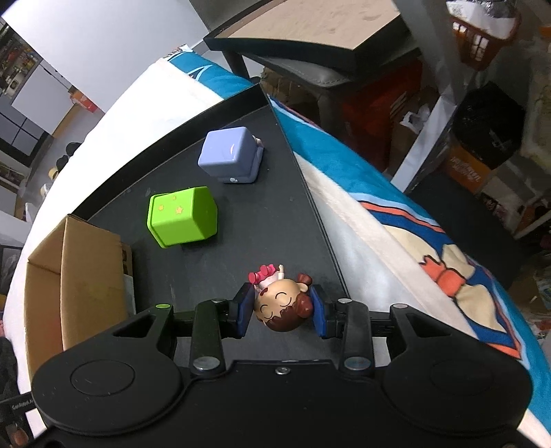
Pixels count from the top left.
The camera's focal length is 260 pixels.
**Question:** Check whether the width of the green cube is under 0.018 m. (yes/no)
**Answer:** no

